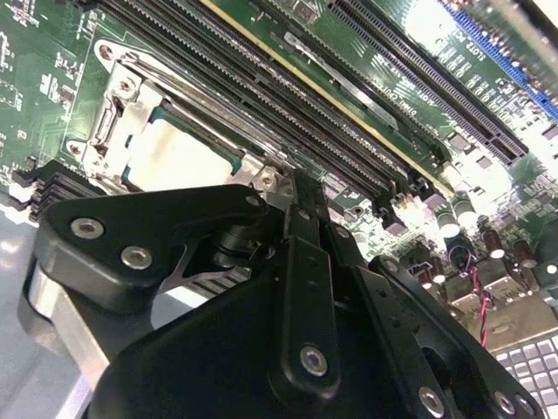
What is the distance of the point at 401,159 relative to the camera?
141 millimetres

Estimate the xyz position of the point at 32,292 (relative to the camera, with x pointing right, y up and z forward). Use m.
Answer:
(-0.053, -0.018, 0.074)

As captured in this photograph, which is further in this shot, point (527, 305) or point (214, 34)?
point (527, 305)

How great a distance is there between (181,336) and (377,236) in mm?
133

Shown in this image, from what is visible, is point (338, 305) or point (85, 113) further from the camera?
point (85, 113)

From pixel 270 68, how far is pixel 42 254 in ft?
0.32

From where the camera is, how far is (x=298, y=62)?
12.6cm

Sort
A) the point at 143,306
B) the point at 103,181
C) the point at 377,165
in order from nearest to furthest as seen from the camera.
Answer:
the point at 143,306 < the point at 377,165 < the point at 103,181

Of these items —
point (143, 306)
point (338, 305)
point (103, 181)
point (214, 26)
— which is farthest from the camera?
point (103, 181)

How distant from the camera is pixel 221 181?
0.16 m

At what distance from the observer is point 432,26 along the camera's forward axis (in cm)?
11.3

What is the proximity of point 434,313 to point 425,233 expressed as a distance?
0.08 m

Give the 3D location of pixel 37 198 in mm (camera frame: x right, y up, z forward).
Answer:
(-123, 5, 175)

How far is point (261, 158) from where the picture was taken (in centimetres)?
15.3

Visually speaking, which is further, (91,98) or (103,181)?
(103,181)

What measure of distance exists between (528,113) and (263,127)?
0.10 m

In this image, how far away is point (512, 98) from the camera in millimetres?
124

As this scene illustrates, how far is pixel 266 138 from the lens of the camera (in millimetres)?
148

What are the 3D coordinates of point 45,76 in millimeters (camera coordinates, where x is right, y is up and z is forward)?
(-100, 57, 148)

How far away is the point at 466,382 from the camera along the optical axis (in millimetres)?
84

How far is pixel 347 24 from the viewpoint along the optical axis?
117 millimetres

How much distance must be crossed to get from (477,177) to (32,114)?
204 mm

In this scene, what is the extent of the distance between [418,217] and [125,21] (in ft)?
0.45
